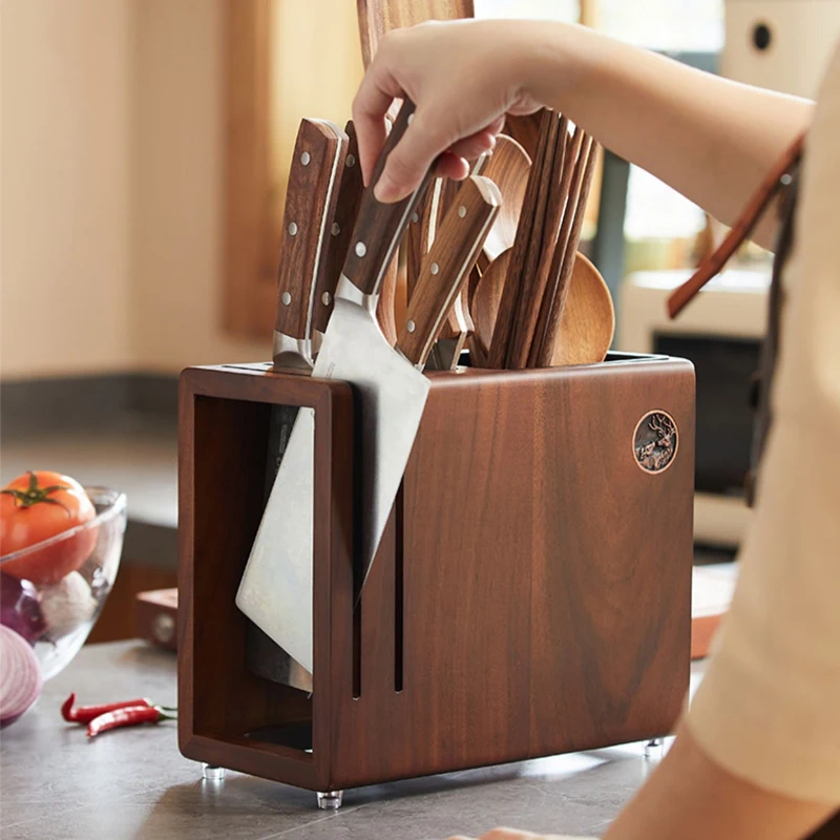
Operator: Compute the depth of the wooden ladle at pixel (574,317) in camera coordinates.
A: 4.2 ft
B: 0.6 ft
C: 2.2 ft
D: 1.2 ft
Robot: A
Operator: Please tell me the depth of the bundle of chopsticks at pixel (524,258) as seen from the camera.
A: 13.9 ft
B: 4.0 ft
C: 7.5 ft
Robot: B
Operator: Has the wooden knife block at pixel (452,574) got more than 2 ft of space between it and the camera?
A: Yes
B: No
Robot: A
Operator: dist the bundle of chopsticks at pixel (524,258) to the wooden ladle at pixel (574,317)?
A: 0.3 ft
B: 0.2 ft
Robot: B
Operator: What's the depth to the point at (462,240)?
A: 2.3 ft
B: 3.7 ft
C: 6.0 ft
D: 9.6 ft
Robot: B
